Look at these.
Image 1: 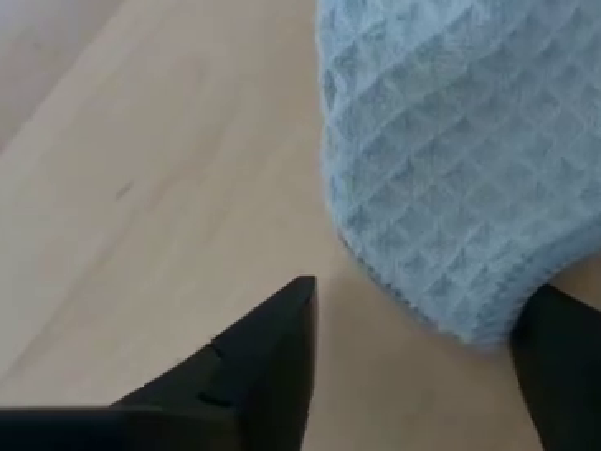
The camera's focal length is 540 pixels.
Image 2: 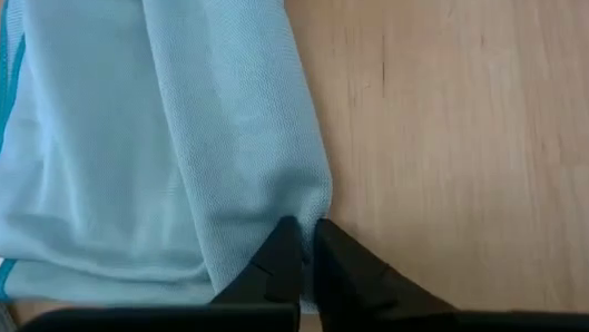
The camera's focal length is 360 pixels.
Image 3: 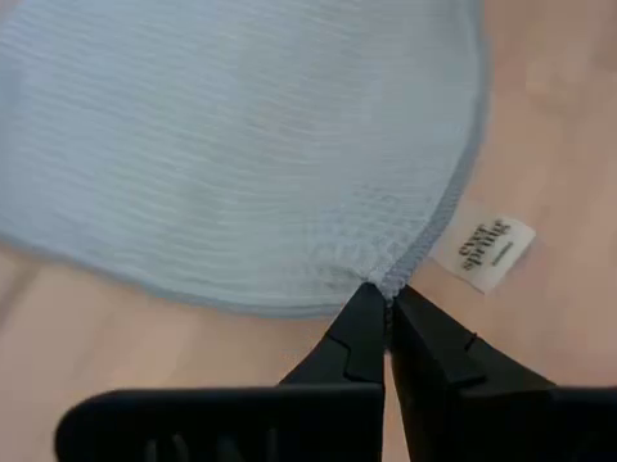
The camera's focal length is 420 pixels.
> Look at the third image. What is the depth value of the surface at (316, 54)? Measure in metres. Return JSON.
{"estimate_m": 0.251}
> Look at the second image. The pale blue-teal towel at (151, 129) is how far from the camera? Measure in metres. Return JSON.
{"estimate_m": 0.127}
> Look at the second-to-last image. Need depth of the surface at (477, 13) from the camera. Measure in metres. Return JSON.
{"estimate_m": 0.098}
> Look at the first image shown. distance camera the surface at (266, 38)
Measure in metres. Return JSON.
{"estimate_m": 0.139}
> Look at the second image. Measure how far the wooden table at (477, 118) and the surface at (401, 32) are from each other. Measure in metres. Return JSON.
{"estimate_m": 0.032}
